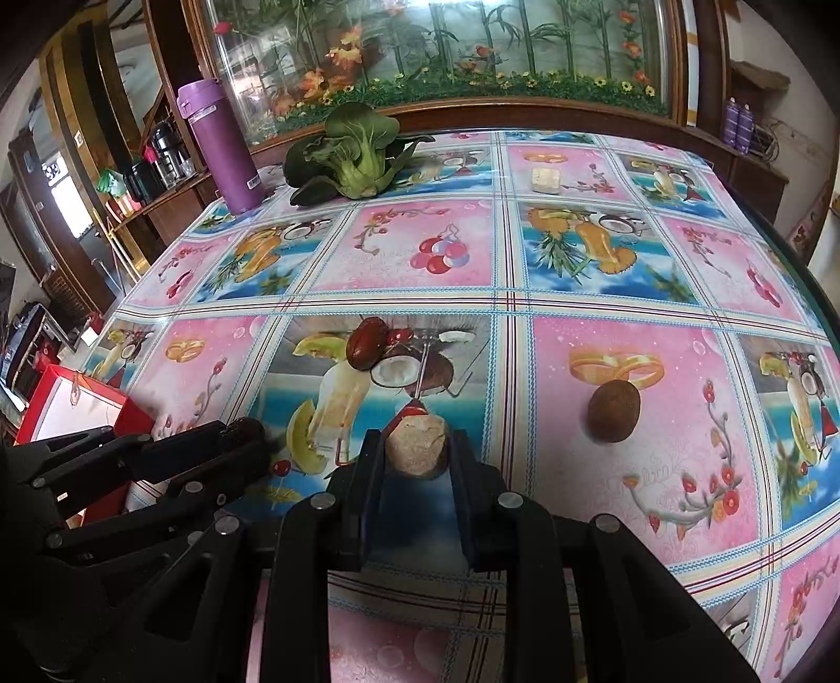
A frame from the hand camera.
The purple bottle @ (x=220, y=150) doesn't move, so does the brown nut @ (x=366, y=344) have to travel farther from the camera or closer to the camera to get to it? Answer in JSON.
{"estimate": "farther"}
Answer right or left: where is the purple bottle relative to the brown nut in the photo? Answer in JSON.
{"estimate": "left"}
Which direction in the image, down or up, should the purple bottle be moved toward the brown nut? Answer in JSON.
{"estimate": "down"}
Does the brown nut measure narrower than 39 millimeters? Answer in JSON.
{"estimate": true}
